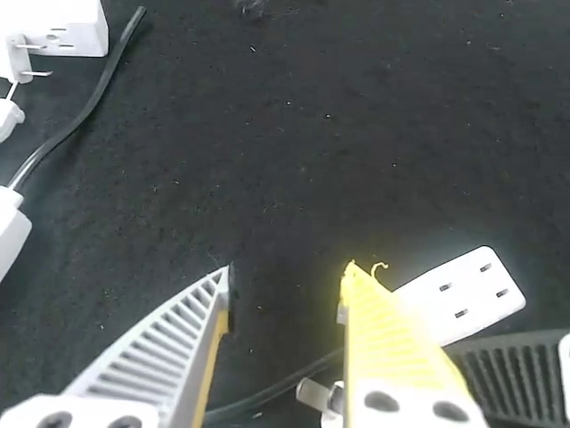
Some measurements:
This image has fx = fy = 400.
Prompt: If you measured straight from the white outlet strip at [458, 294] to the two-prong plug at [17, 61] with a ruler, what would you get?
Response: roughly 9.1 inches

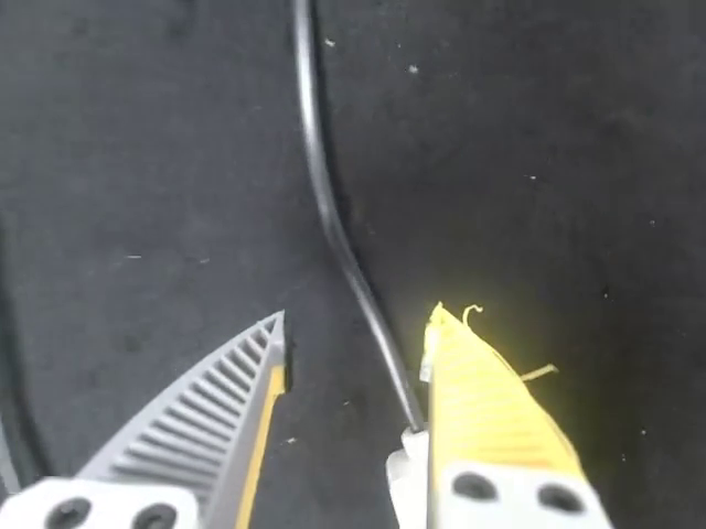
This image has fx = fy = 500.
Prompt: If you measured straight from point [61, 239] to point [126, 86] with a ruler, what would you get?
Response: roughly 1.8 inches

